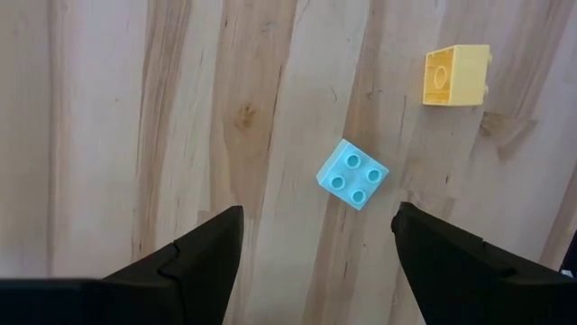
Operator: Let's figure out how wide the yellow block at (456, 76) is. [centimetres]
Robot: 3.5 centimetres
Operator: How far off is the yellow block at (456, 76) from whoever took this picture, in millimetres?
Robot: 157 millimetres
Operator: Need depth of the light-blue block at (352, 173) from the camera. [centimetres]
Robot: 17.9 centimetres
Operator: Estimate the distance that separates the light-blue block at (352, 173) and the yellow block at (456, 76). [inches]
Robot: 3.1 inches
